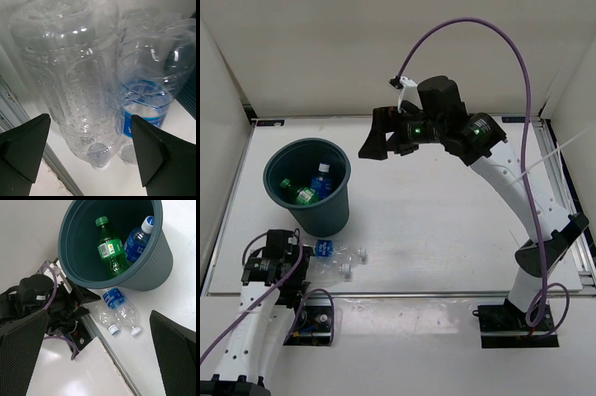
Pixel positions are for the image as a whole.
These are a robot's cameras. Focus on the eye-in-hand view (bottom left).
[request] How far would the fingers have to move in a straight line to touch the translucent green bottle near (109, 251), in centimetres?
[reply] I estimate 27.8 cm.
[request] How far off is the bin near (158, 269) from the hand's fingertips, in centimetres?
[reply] I'd put it at 26.1 cm.
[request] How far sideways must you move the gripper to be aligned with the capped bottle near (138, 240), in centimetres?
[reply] I'd say 7.8 cm right.
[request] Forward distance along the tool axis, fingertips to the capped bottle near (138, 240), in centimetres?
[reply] Roughly 25.0 cm ahead of the tips.
